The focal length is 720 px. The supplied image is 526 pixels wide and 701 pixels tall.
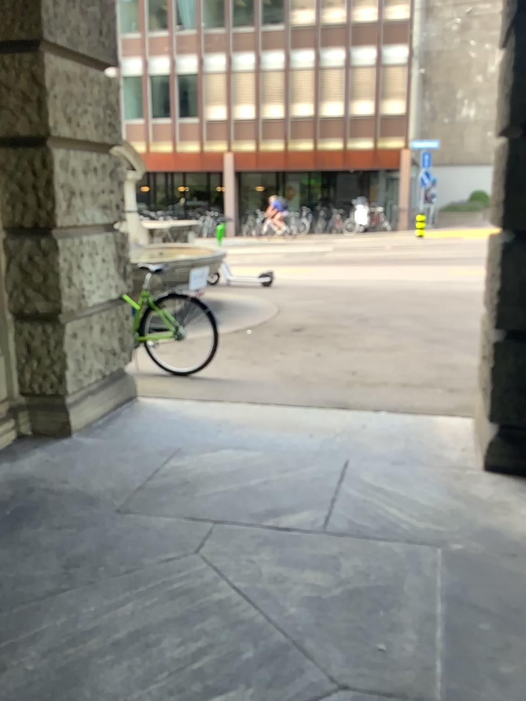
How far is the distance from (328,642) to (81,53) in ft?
11.5

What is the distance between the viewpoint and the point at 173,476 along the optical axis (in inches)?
150

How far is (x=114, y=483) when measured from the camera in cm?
370

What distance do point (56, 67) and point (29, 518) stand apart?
8.44 feet

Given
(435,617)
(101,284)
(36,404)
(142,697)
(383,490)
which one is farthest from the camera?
(101,284)

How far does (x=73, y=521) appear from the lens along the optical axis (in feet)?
10.7

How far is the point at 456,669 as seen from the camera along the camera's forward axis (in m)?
2.25

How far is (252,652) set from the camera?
2337mm

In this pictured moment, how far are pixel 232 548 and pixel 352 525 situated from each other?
0.58 m

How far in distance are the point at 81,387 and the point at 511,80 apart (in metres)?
3.07

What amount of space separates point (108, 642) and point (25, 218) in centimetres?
273

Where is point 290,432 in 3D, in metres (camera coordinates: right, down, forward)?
(0.18, 0.52, 4.55)

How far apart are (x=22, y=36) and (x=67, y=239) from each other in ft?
3.81

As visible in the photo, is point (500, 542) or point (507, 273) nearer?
point (500, 542)

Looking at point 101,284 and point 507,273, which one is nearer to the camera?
point 507,273

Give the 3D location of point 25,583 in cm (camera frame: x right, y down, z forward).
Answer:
(-90, 88, 273)

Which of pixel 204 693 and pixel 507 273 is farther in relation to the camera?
pixel 507 273

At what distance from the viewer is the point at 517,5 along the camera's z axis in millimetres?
3537

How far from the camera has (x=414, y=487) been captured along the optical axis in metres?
3.65

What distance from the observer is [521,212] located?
3.65 metres

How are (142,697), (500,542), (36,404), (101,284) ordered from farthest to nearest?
(101,284) → (36,404) → (500,542) → (142,697)

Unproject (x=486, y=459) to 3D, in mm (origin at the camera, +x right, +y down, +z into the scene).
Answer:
(1213, 592, 3884)

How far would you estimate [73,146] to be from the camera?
434 centimetres
